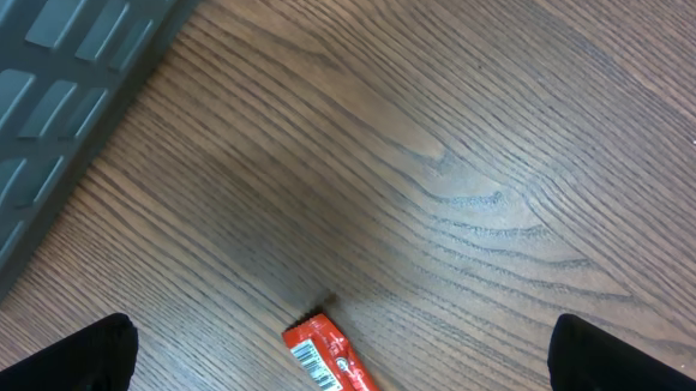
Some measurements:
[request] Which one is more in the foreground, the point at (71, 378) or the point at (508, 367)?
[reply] point at (71, 378)
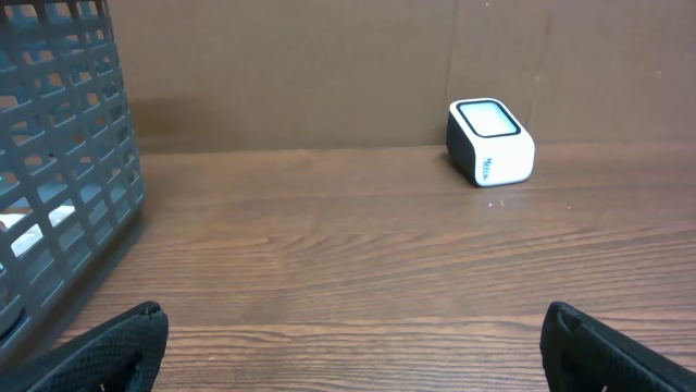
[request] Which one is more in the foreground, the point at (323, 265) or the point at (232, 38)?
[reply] point at (323, 265)
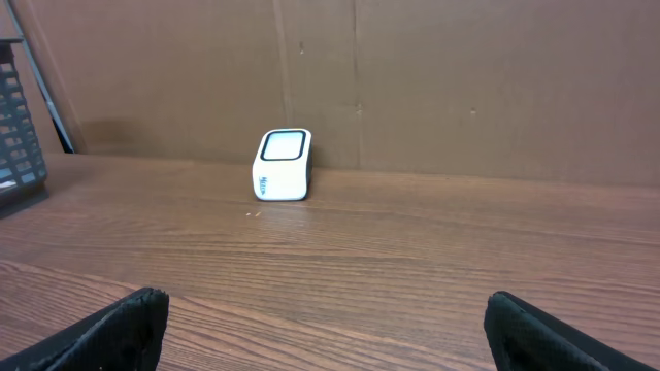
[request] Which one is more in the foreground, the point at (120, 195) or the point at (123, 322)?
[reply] point at (123, 322)
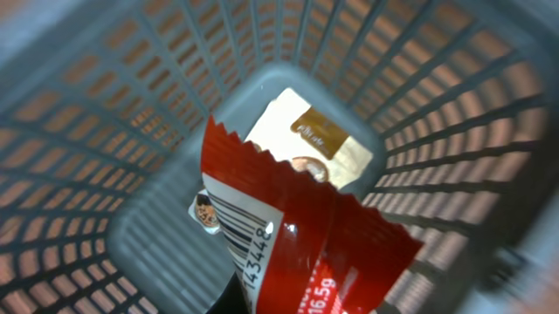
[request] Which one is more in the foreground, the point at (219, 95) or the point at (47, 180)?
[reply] point at (47, 180)
